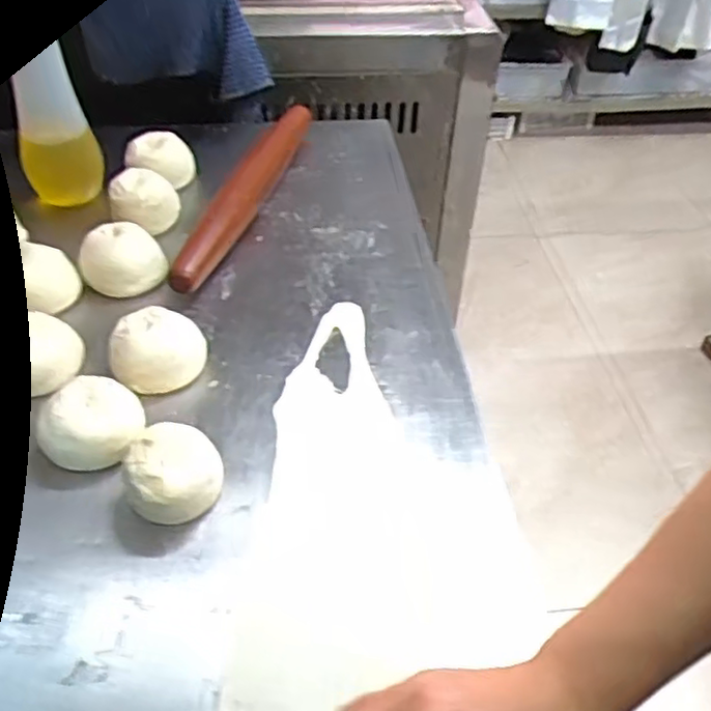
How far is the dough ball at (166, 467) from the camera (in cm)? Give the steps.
Edge pixels: (172, 422), (172, 525)
Physical size ≈ 7.3 cm
Size in the image = 525 - 422 = 103 px
Focal length ≈ 720 px
Distance = focal length · physical size / size in the image = 720 · 7.3 / 103 = 51.0 cm
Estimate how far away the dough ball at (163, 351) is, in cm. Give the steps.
Edge pixels: (108, 351), (208, 351)
Physical size ≈ 8.3 cm
Size in the image = 208 - 108 = 100 px
Distance = focal length · physical size / size in the image = 720 · 8.3 / 100 = 59.8 cm
